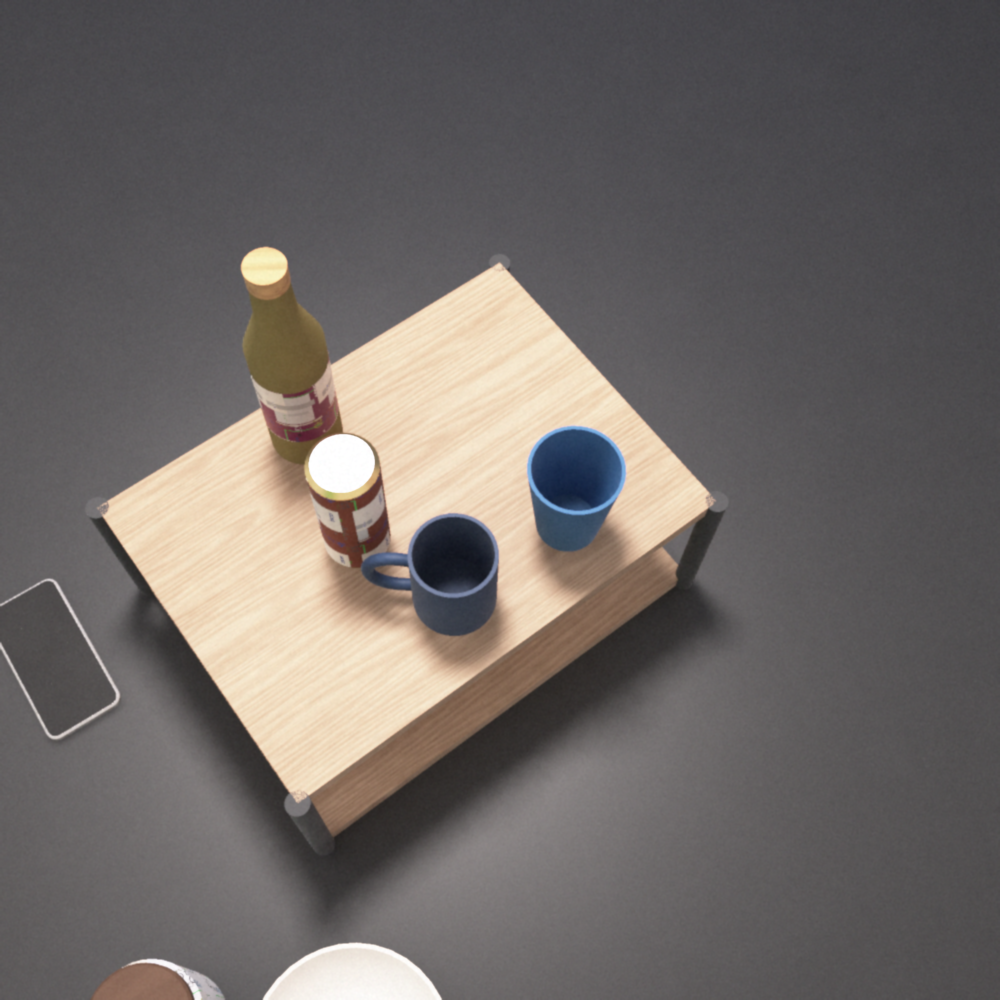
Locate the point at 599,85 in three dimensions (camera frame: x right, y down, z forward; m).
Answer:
(0.116, -0.483, 1.411)

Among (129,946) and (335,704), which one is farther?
(129,946)

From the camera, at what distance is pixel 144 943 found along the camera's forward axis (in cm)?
100.2

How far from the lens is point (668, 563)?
44.84 inches

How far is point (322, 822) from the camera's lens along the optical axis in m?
0.951

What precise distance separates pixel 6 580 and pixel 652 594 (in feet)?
1.981

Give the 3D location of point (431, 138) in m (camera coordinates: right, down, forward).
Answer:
(-0.078, -0.409, 1.372)

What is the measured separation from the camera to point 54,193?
1.328m

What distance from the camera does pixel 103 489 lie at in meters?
1.177

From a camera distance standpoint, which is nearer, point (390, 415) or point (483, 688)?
point (390, 415)

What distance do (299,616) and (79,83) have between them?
2.623 ft

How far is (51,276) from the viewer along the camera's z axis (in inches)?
50.44

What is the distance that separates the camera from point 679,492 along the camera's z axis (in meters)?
0.993

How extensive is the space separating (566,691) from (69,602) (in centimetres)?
46.8

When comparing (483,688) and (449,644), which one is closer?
(449,644)

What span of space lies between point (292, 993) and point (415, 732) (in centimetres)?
23.2

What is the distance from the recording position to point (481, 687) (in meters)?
1.084
